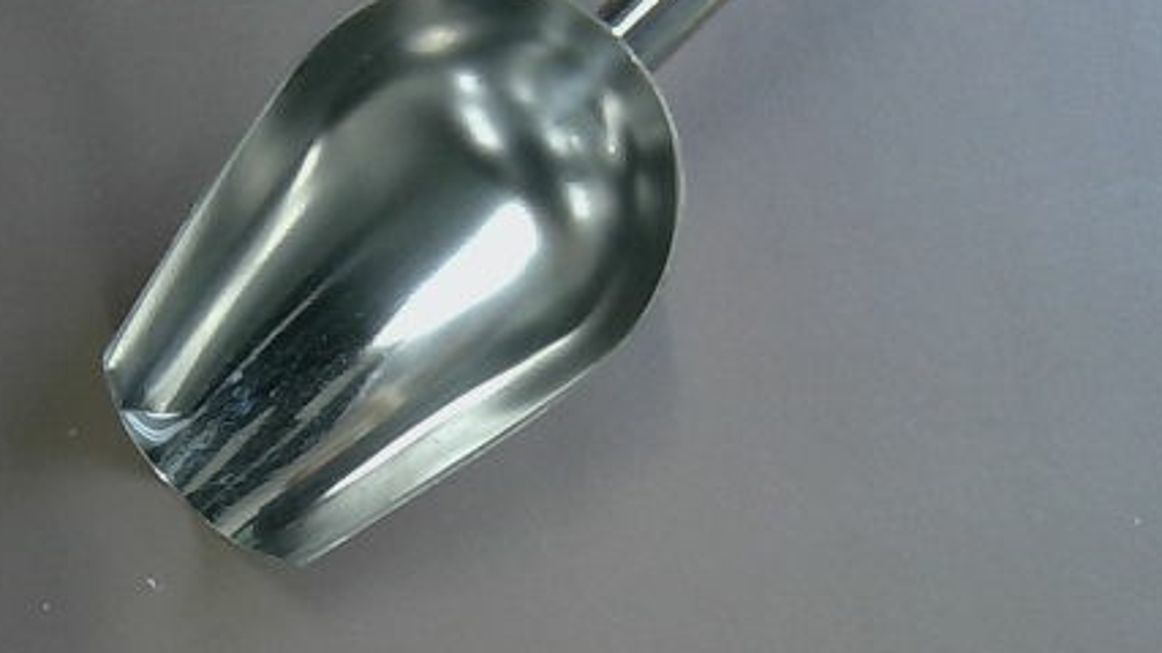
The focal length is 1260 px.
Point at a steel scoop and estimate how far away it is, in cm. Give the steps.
Pixel: (409, 265)
Edge pixels: (327, 33), (658, 282)
Span in pixels = sqrt((658 - 327)**2 + (282 - 33)**2) = 414 px
Real span ~ 9.3 cm
Depth = focal length * real span / span in pixels = 1260 * 9.3 / 414 = 28.3 cm
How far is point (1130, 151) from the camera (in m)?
0.33
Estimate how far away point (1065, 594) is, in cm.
33.3
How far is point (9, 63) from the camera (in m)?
0.32
